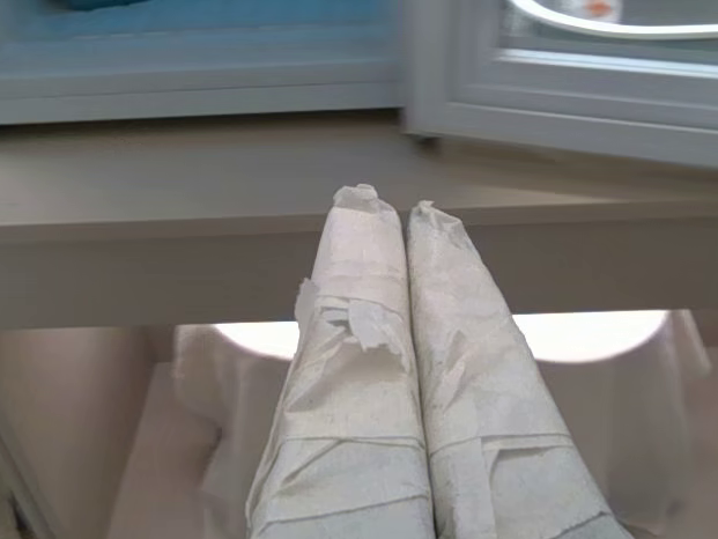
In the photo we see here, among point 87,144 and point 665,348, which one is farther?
point 665,348

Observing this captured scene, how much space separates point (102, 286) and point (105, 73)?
0.524 ft

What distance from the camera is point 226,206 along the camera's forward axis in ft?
1.666

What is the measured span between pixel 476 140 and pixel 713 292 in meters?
0.202

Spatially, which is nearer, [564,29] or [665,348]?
[564,29]

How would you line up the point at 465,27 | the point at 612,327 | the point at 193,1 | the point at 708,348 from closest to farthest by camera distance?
the point at 465,27
the point at 193,1
the point at 612,327
the point at 708,348

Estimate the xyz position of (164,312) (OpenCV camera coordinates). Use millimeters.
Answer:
(-146, 33, 562)

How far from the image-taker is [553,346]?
0.739m

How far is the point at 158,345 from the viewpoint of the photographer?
1.040 meters

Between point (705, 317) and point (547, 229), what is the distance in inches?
26.62

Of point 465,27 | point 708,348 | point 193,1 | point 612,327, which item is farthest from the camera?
point 708,348

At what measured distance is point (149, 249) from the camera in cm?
51.8

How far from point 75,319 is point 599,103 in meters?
0.403

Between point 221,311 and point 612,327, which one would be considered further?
point 612,327

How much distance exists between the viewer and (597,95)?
0.483m

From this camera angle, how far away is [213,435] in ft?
3.169

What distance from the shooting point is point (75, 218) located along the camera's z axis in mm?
505

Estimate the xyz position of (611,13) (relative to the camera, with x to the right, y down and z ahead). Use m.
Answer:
(0.205, -0.209, 0.620)

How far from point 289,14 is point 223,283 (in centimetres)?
23.6

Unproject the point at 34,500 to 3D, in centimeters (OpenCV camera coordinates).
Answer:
(-31.8, 22.5, 72.0)

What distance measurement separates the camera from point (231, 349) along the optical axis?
774mm

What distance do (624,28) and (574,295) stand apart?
204 mm

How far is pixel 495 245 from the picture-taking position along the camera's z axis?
51.6cm
